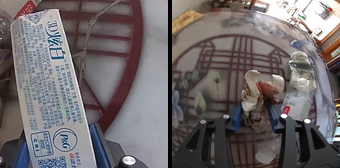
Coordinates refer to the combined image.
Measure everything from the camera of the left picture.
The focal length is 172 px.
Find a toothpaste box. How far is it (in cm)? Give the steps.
Position in the image: (52, 110)
Endpoints: (24, 132), (86, 118)
Size in pixels = sqrt((86 - 24)**2 + (132 - 118)**2) = 64 px
Physical size ~ 3.5 cm
Distance from the camera = focal length * physical size / size in pixels = 172 * 3.5 / 64 = 9.4 cm
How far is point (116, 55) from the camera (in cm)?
14.1
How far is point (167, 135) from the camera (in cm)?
11.9
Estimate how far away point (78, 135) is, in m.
0.09
